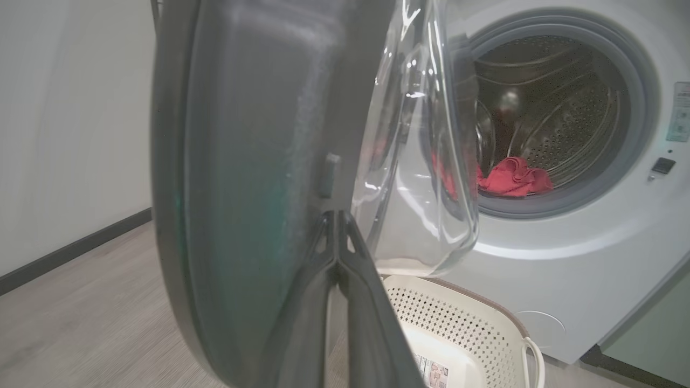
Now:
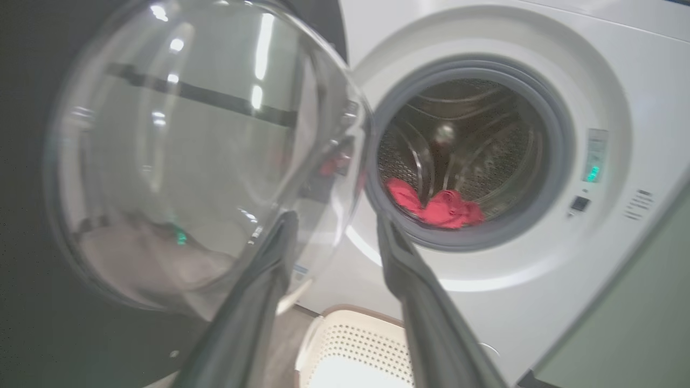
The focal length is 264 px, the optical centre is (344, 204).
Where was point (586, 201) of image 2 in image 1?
[671, 163]
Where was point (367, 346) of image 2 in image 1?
[425, 310]
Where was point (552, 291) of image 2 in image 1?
[627, 261]
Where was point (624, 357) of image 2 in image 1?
out of view
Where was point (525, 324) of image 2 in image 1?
[594, 295]
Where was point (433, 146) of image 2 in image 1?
[495, 115]
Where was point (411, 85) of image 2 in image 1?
[476, 48]
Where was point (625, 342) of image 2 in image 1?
out of view
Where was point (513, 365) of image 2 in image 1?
[578, 338]
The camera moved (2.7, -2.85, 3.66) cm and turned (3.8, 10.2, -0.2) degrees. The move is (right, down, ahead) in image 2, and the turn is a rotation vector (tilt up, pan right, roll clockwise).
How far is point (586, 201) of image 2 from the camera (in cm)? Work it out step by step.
Same point in image 1: (671, 163)
Lens distortion: too large to triangulate
Depth by eye: about 42.4 cm
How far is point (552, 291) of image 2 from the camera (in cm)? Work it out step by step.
Same point in image 1: (627, 261)
Lens distortion: too large to triangulate
Depth by eye: about 47.9 cm
